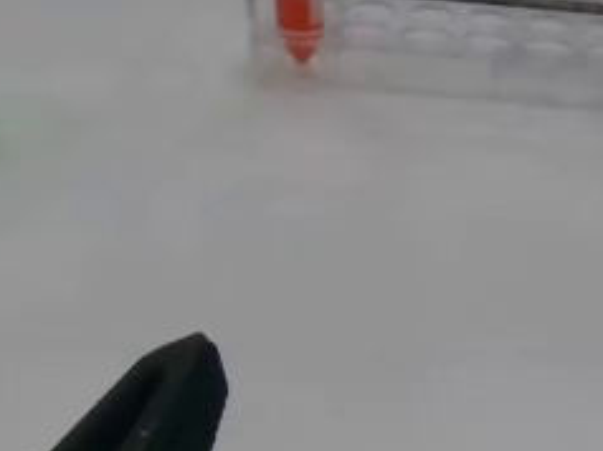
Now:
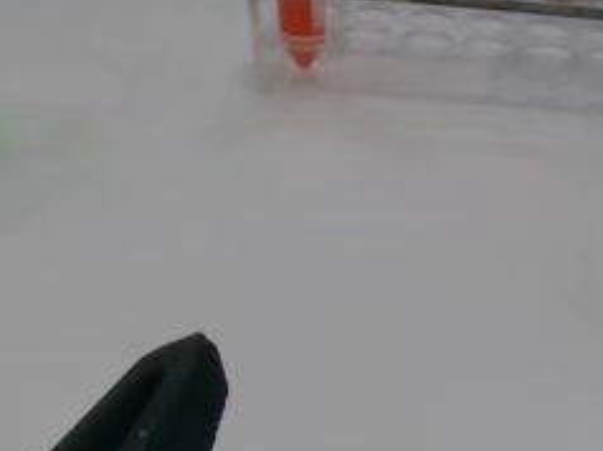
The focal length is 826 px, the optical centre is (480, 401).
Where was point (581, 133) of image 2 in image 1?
[581, 128]
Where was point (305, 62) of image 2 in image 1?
[303, 57]
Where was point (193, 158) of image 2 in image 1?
[190, 155]
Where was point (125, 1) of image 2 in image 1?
out of view
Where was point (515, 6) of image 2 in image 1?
[515, 1]
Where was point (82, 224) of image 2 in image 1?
[77, 221]
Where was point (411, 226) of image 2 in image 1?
[410, 224]
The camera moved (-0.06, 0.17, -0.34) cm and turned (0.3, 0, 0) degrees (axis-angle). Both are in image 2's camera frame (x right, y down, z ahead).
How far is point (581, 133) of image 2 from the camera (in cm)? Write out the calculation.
Match in image 1: (581, 128)
Lens distortion: small
With the camera's turn undone = (581, 128) rotated by (-0.3, 0, 0) degrees = (581, 133)
Shift in x = 581 - 581 = 0 px, too small to triangulate
Depth: about 48.9 cm
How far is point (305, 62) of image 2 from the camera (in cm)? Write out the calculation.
Match in image 1: (303, 57)
Lens distortion: small
With the camera's turn undone = (303, 57) rotated by (-0.3, 0, 0) degrees = (303, 62)
Shift in x = 303 - 305 = -2 px, too small to triangulate
Depth: about 50.2 cm
